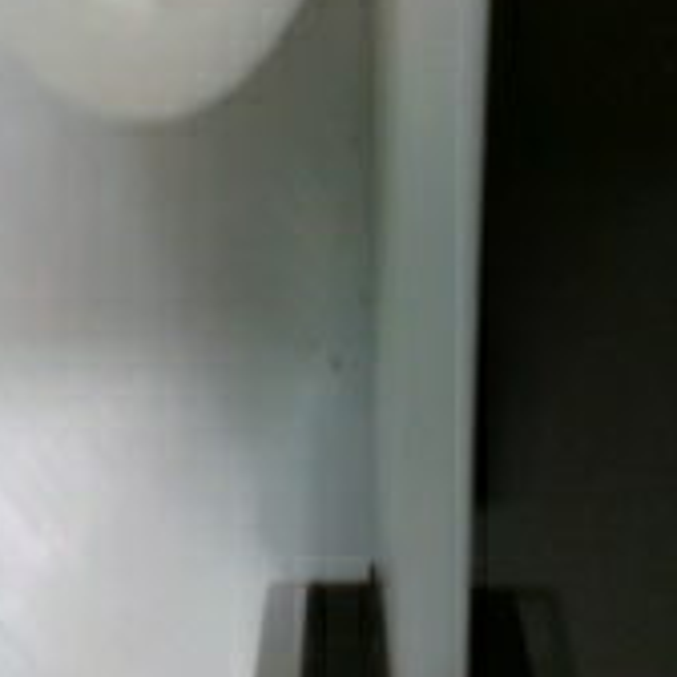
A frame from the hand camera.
1. Depth of pixel 666,529 from the viewer?
10.6 cm
2. Guess how far pixel 658,433 is from the lens.
10.2 cm
3. What's the 3D distance pixel 650,400 to pixel 666,529?
1.5 cm
4. What depth would a depth sensor at the camera report for pixel 574,263?
9.4 cm
5. Tell me how far into the scene pixel 618,199 sits, measured from the camera.
9.3 cm
